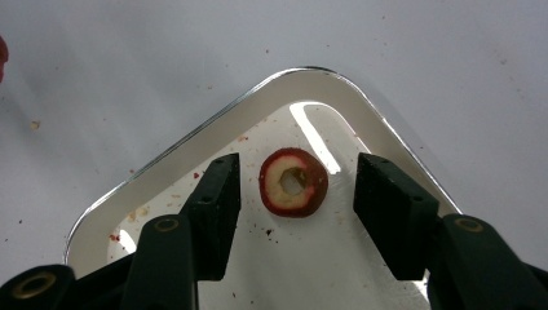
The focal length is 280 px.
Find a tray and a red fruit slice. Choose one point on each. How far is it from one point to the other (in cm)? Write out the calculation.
Tray: at (306, 264), depth ≈ 12.3 cm
Red fruit slice: at (294, 182), depth ≈ 11.3 cm
Difference across the image ≈ 3.7 cm
Depth difference = 12.3 - 11.3 = 1.0 cm
Total distance = sqrt(difference across the image^2 + depth difference^2) = sqrt(3.7^2 + 1.0^2) = 3.8 cm
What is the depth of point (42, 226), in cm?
14.3
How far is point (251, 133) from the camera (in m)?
0.135
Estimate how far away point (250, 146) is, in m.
0.134
